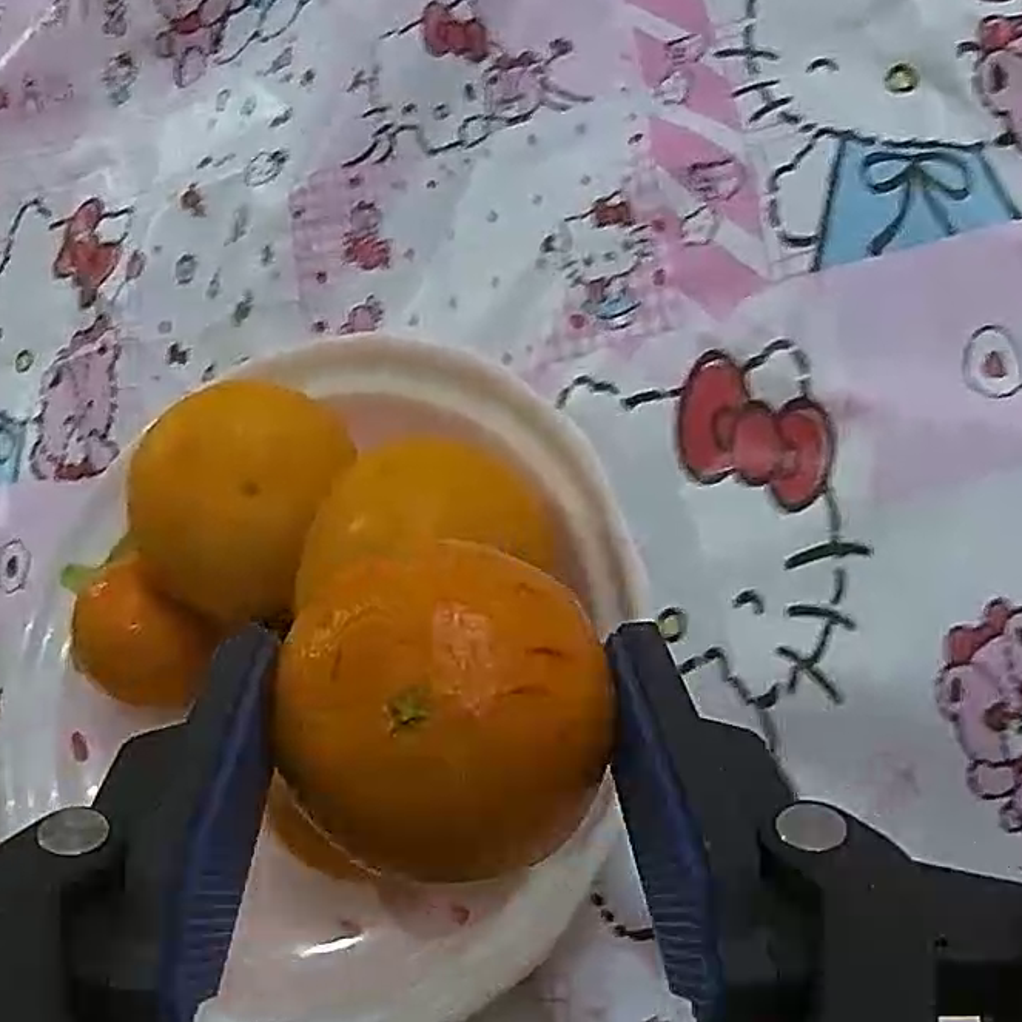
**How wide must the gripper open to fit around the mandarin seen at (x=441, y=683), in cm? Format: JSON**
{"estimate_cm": 3.8}

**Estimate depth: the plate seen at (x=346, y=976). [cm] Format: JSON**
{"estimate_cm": 19.6}

